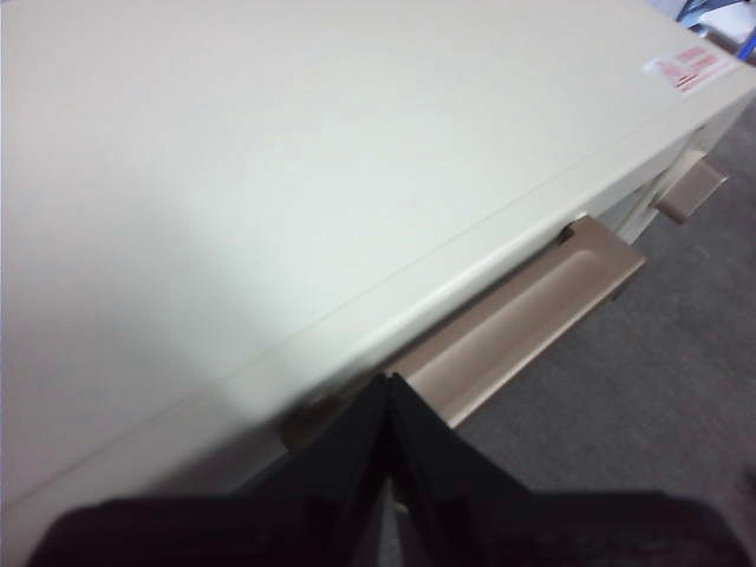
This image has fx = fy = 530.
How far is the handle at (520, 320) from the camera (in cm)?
16.0
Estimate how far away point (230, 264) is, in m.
0.143
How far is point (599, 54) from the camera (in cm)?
24.4
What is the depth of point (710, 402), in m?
0.392
